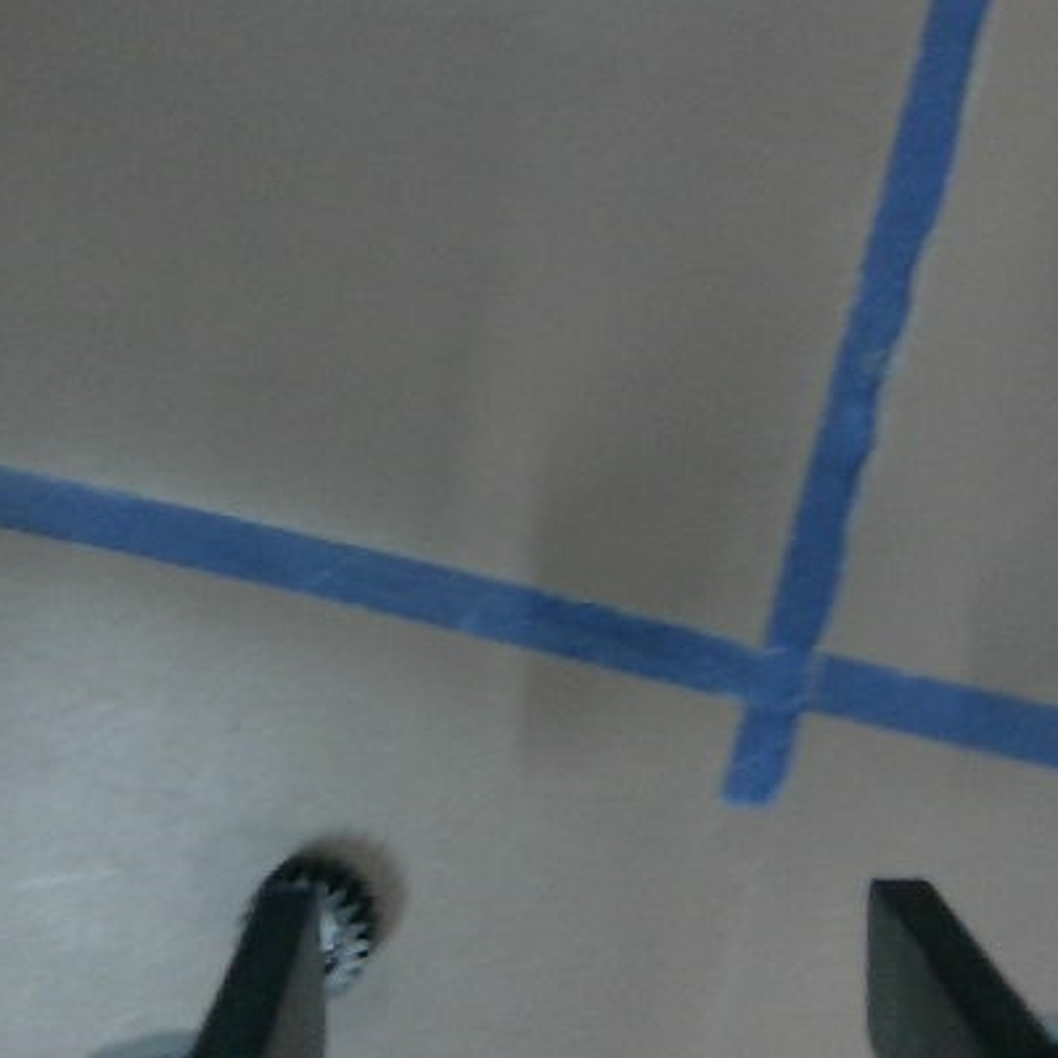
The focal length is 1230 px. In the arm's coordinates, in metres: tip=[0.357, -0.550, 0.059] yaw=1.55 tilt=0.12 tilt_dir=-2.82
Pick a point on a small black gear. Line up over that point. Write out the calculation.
Small black gear: pixel (345, 895)
Where the gripper would land: (582, 822)
Error right in the image ≈ -0.043 m
Error up in the image ≈ -0.013 m
Image right, in the arm's axes = (cos(yaw), sin(yaw)) = (cos(1.55), sin(1.55)) = (0.021, 1.000)
Image up, in the arm's axes = (-sin(yaw), cos(yaw)) = (-1.000, 0.021)
Move = error right × image right + error up × image up = -0.043 × (0.021, 1.000) + (-0.013) × (-1.000, 0.021) = (0.012, -0.043) m
New position = tip + move = (0.357, -0.550) + (0.012, -0.043) = (0.369, -0.593) m
Length of the move = √(0.012² + (-0.043)²) = 0.045 m
Lined up before moving (within 0.02 m)? 0.045 ≥ 0.02, so no
